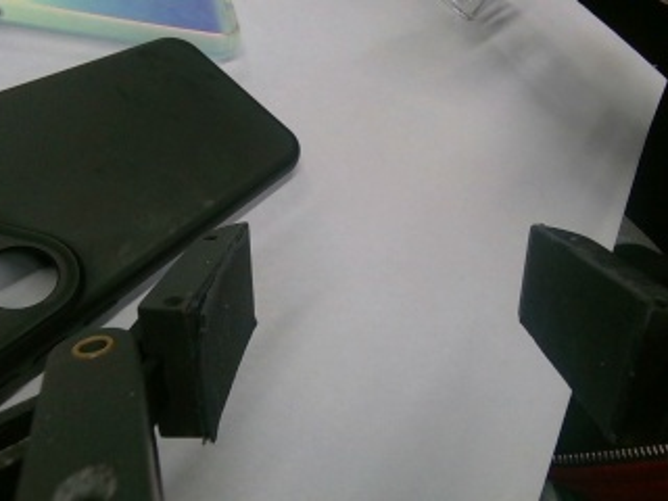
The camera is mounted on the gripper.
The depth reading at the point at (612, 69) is forty-two centimetres.
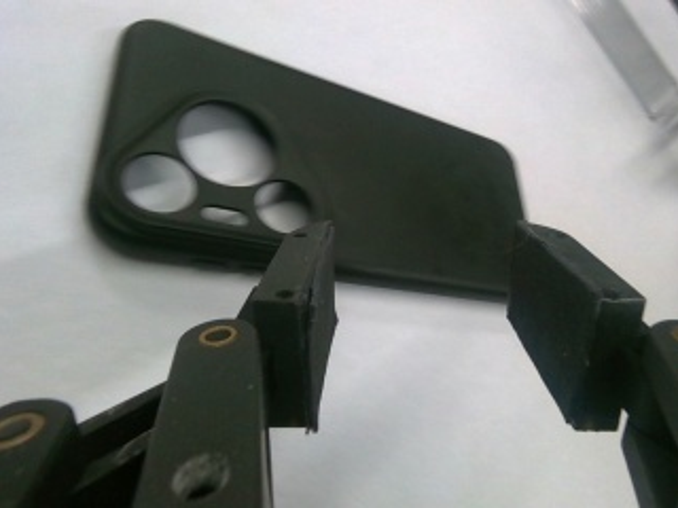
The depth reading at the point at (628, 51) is thirty-four centimetres.
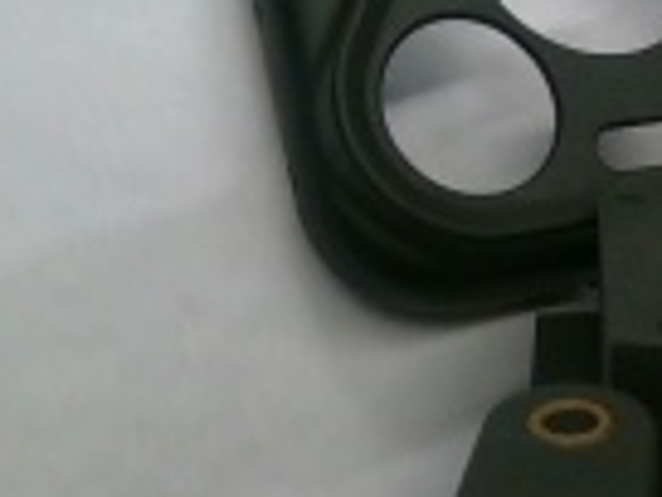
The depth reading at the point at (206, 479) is ten centimetres.
